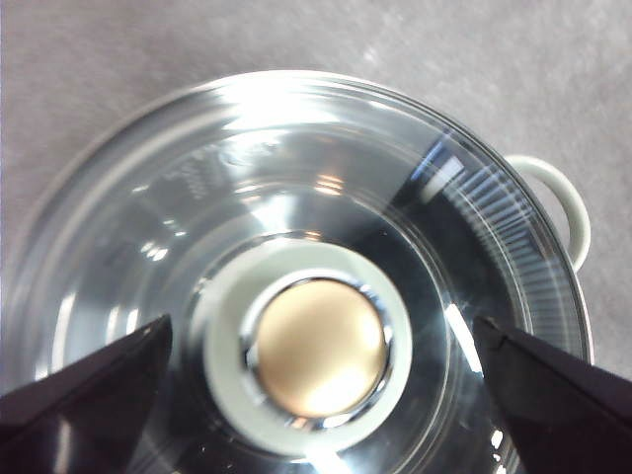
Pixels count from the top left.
(1) Distance the end effector must still advance to draw even with the lid near (296, 248)? [inches] Leave out the unit.
Solution: 1.4
(2) Give the two-axis move, ignoring depth, that centers the gripper on the lid near (296, 248). [inches] Leave out the unit. Positive means right and up.
Solution: -0.4, 0.5
(3) how much do we translate the arm in the plane at right angles to the fingers to target the knob near (314, 351)
[inches] Leave out the unit. Count right and up as positive.
Solution: -0.1, -0.3
(4) Give the depth of the knob near (314, 351) relative to the camera. [inches] Leave out the unit.
Solution: 5.3
